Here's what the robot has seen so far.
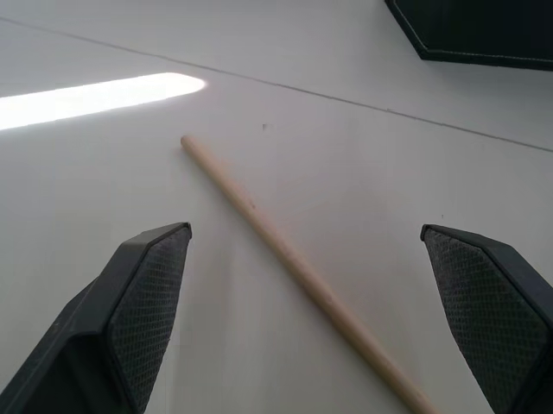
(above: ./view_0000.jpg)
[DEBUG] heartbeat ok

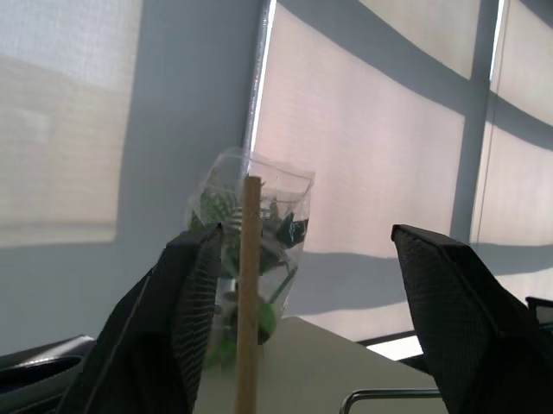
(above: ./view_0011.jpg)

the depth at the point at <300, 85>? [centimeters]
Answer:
From the lens, the point at <300, 85> is about 92.7cm away.
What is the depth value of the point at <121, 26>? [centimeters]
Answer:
The distance from the camera to the point at <121, 26> is 66.3cm.
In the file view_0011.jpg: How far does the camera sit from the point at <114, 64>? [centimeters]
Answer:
The depth of the point at <114, 64> is 65.7cm.
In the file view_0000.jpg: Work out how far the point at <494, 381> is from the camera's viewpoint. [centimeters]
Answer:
The range from the camera to the point at <494, 381> is 6.7cm.
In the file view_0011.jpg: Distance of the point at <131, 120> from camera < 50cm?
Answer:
no
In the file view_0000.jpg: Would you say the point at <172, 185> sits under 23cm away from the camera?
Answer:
yes
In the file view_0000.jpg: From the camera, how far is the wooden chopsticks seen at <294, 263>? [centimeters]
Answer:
The wooden chopsticks seen at <294, 263> is at a depth of 14.4cm.
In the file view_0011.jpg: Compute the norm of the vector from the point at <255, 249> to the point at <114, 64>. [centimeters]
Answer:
Going straight from the point at <255, 249> to the point at <114, 64> covers 69.5cm.
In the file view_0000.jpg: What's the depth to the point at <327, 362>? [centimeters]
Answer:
From where the picture was taken, the point at <327, 362> is about 12.2cm away.
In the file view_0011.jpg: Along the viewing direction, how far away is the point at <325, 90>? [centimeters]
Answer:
Seen from the camera, the point at <325, 90> lies at a depth of 97.0cm.
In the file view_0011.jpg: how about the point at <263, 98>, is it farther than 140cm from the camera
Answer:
no
